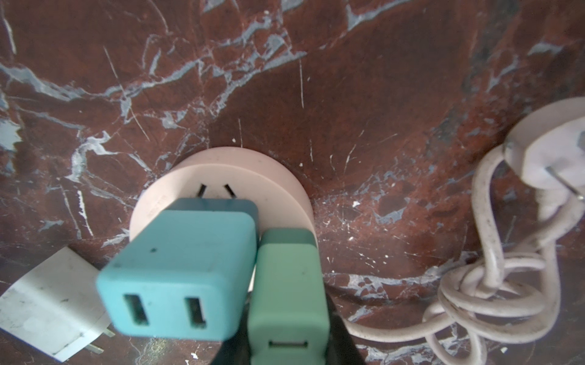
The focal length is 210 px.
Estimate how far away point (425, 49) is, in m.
0.098
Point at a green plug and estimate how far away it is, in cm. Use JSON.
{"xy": [289, 314], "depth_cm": 6.3}
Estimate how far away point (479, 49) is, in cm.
9.8
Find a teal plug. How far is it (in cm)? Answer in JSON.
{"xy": [173, 284], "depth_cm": 5.6}
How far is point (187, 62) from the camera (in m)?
0.103
